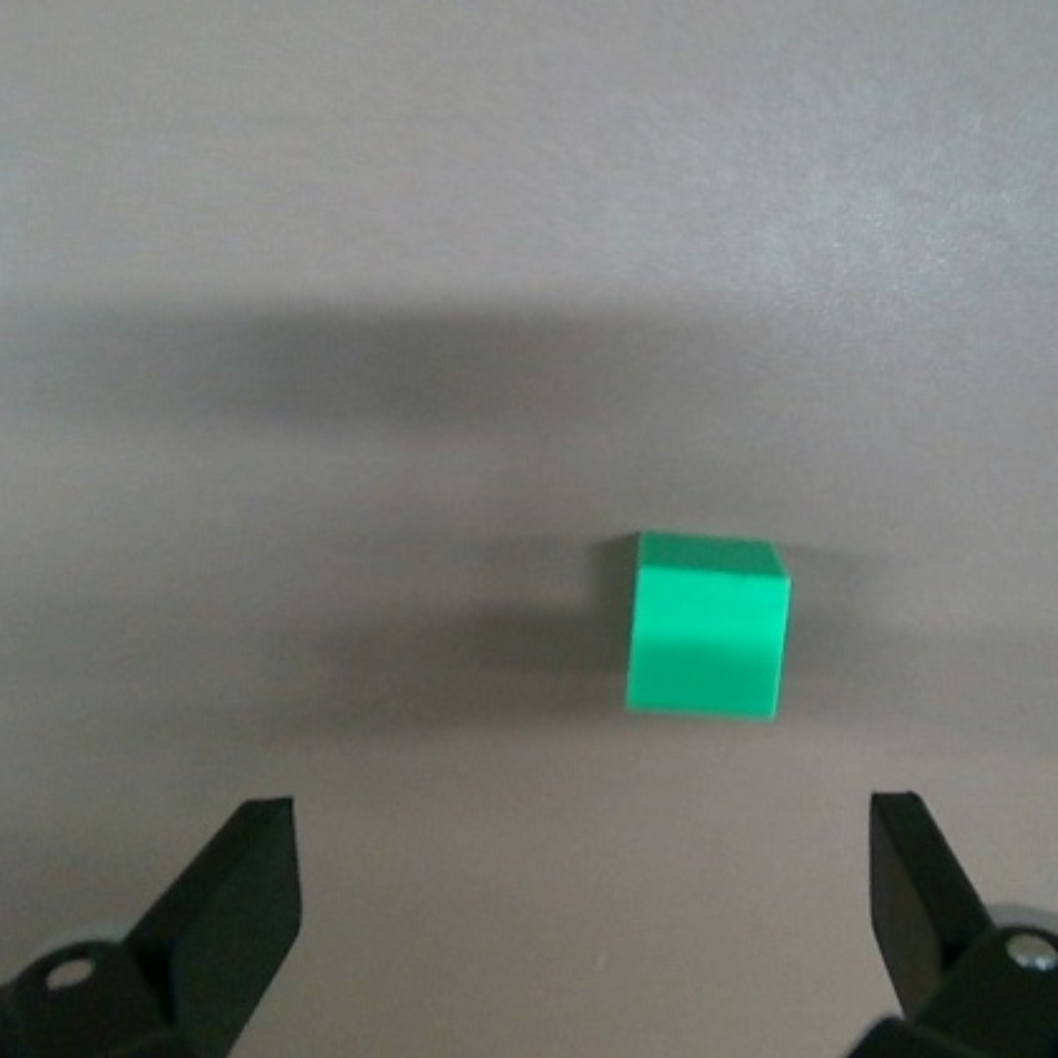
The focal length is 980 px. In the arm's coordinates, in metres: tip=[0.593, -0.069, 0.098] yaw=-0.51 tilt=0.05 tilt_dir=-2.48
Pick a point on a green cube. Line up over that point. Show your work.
Green cube: pixel (711, 593)
Spot straight below the gripper: (610, 626)
Offset right in the image ≈ 0.024 m
Offset up in the image ≈ 0.018 m
Image right, in the arm's axes = (cos(yaw), sin(yaw)) = (cos(-0.51), sin(-0.51)) = (0.873, -0.488)
Image up, in the arm's axes = (-sin(yaw), cos(yaw)) = (0.488, 0.873)
Move = offset right × image right + offset up × image up = 0.024 × (0.873, -0.488) + 0.018 × (0.488, 0.873) = (0.030, 0.004) m
New position = tip + move = (0.593, -0.069) + (0.030, 0.004) = (0.623, -0.065) m
Length of the move = √(0.030² + 0.004²) = 0.030 m
Lined up to begin with (within 0.02 m)? 0.030 ≥ 0.02, so no
